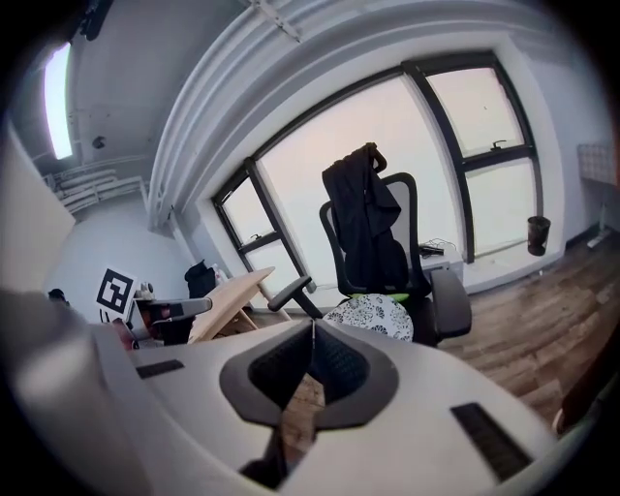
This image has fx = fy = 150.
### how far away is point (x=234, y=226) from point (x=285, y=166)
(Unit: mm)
1173 mm.

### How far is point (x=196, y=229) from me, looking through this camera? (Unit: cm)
187.0 cm.

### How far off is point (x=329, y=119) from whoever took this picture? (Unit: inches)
38.4 in.

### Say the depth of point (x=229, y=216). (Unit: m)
1.915 m.

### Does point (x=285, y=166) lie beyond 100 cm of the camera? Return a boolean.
True

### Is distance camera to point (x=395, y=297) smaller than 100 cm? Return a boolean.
True

